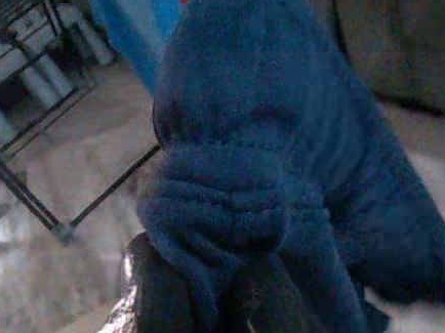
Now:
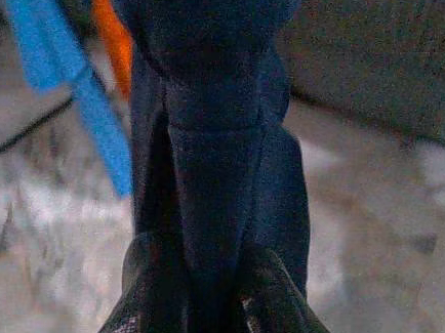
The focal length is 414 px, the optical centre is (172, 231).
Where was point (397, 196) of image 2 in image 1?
out of view
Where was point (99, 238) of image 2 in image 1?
hidden
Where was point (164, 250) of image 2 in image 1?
on the gripper
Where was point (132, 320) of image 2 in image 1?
on the gripper
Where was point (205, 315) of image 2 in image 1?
on the gripper
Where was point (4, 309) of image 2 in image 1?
out of view
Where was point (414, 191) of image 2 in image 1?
out of view
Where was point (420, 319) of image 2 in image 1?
out of view
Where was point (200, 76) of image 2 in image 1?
moved
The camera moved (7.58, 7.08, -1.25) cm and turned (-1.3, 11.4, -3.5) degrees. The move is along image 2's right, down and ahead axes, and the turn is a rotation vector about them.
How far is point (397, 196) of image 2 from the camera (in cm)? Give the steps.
In image 1: out of view, so can't triangulate
Depth ≈ 90.1 cm
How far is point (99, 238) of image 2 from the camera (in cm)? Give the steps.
In image 1: hidden, so can't triangulate
Depth ≈ 96.9 cm
